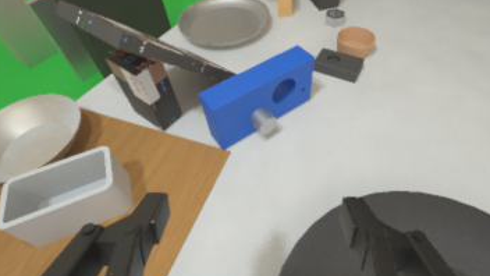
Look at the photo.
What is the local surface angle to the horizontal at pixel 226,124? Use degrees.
90°

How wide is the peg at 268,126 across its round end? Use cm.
2.6 centimeters

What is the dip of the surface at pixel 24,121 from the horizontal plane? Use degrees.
47°

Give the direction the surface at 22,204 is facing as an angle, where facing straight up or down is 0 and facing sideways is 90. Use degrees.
90°

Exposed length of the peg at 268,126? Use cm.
2.0 centimeters

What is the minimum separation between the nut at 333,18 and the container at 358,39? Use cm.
4.5 centimeters

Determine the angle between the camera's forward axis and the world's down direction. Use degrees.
37°

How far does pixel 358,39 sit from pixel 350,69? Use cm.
9.5 centimeters

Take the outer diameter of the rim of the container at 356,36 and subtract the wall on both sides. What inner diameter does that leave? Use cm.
5.6 centimeters

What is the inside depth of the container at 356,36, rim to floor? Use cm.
2.5 centimeters

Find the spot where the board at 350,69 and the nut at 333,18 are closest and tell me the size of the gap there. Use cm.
8.9 centimeters

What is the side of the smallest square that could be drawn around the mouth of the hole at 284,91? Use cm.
3.7 centimeters

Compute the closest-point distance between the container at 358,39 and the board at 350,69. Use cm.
0.8 centimeters

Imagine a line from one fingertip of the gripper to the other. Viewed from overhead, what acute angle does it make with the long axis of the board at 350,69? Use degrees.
29°

